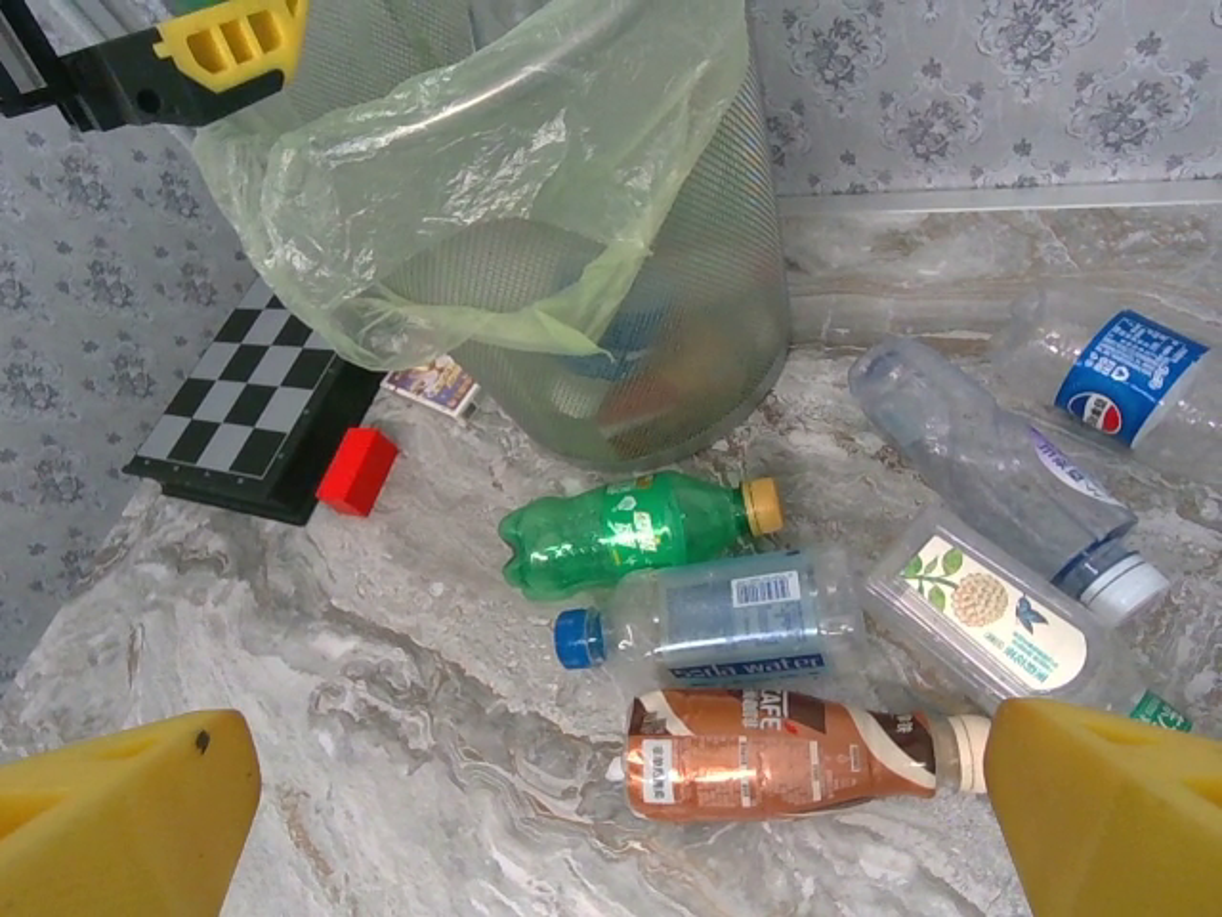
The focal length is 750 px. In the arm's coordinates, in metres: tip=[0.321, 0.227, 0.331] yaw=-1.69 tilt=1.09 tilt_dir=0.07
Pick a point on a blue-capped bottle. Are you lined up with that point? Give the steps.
Blue-capped bottle: at (760, 616)
Spot straight below the gripper: (859, 912)
Error right in the picture ≈ -0.016 m
Error up in the picture ≈ 0.120 m
Picture right, in the arm's axes = (cos(yaw), sin(yaw)) = (cos(-1.69), sin(-1.69)) = (-0.119, -0.993)
Picture up, in the arm's axes = (-sin(yaw), cos(yaw)) = (0.993, -0.119)
Move = error right * picture right + error up * picture up = -0.016 * (-0.119, -0.993) + 0.120 * (0.993, -0.119) = (0.121, 0.002) m
New position = tip + move = (0.321, 0.227) + (0.121, 0.002) = (0.442, 0.229) m
Length of the move = sqrt(0.121^2 + 0.002^2) = 0.121 m
Lined up (within 0.02 m)? 0.121 >= 0.02, so no
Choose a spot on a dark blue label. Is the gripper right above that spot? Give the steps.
Dark blue label: at (1135, 362)
Spot straight below the gripper: (859, 912)
Error right in the picture ≈ 0.179 m
Error up in the picture ≈ 0.218 m
Picture right, in the arm's axes = (cos(yaw), sin(yaw)) = (cos(-1.69), sin(-1.69)) = (-0.119, -0.993)
Picture up, in the arm's axes = (-sin(yaw), cos(yaw)) = (0.993, -0.119)
Move = error right * picture right + error up * picture up = 0.179 * (-0.119, -0.993) + 0.218 * (0.993, -0.119) = (0.195, -0.204) m
New position = tip + move = (0.321, 0.227) + (0.195, -0.204) = (0.516, 0.023) m
Length of the move = sqrt(0.195^2 + (-0.204)^2) = 0.282 m
Lined up (within 0.02 m)? 0.282 >= 0.02, so no
